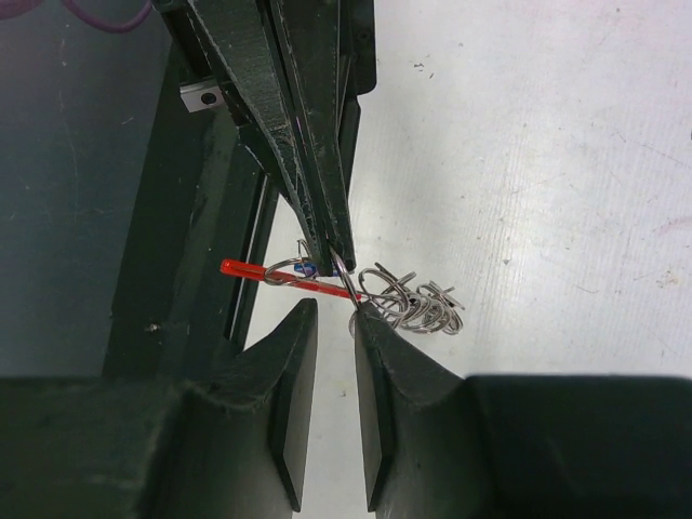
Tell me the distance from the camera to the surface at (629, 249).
355 mm.
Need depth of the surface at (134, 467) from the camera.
29 mm.
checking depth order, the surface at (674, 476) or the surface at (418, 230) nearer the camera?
The surface at (674, 476).
